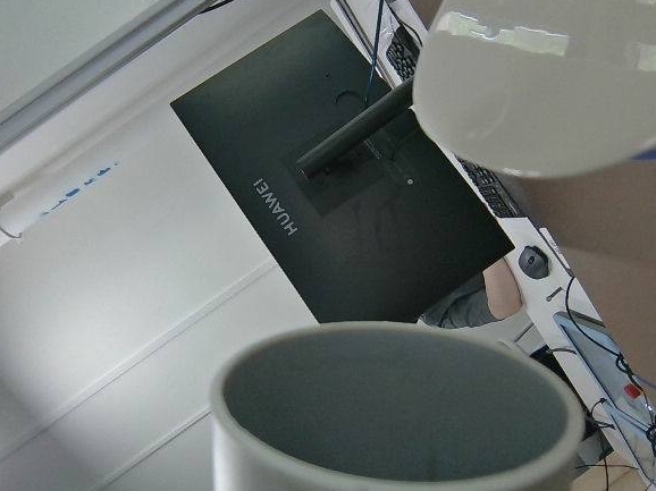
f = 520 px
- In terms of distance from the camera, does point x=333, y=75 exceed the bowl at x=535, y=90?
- yes
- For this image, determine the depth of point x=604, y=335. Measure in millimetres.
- 1013 millimetres
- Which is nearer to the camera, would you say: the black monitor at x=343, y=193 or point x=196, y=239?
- the black monitor at x=343, y=193
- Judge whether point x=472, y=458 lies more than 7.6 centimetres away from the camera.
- yes
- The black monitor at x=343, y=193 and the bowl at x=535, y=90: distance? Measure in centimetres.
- 70.7 centimetres
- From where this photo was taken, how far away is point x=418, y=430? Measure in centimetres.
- 16.2 centimetres
